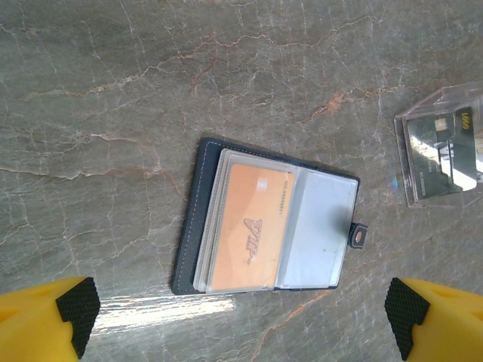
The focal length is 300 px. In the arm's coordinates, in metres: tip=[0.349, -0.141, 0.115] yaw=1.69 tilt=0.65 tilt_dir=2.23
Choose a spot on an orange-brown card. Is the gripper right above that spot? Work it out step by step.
Orange-brown card: pixel (259, 192)
Going straight down, the gripper lands at: (149, 220)
Gap right in the picture ≈ 0.073 m
Gap up in the picture ≈ 0.011 m
Picture right, in the arm's axes = (cos(yaw), sin(yaw)) = (cos(1.69), sin(1.69)) = (-0.119, 0.993)
Picture up, in the arm's axes = (-sin(yaw), cos(yaw)) = (-0.993, -0.119)
Move = gap right * picture right + gap up * picture up = 0.073 * (-0.119, 0.993) + 0.011 * (-0.993, -0.119) = (-0.020, 0.071) m
Goal = tip + move = (0.349, -0.141) + (-0.020, 0.071) = (0.329, -0.070) m
Length of the move = sqrt((-0.020)^2 + 0.071^2) = 0.074 m
Lined up (within 0.02 m)? 0.074 >= 0.02, so no
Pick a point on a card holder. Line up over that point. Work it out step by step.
Card holder: pixel (269, 214)
Going straight down, the gripper lands at: (149, 220)
Gap right in the picture ≈ 0.081 m
Gap up in the picture ≈ -0.006 m, after correcting for the viewing angle (in raw pixels, the point is above the landing spot)
Picture right, in the arm's axes = (cos(yaw), sin(yaw)) = (cos(1.69), sin(1.69)) = (-0.119, 0.993)
Picture up, in the arm's axes = (-sin(yaw), cos(yaw)) = (-0.993, -0.119)
Move = gap right * picture right + gap up * picture up = 0.081 * (-0.119, 0.993) + (-0.006) * (-0.993, -0.119) = (-0.004, 0.081) m
Goal = tip + move = (0.349, -0.141) + (-0.004, 0.081) = (0.345, -0.060) m
Length of the move = sqrt((-0.004)^2 + 0.081^2) = 0.081 m
Lined up to begin with (within 0.02 m)? 0.081 >= 0.02, so no
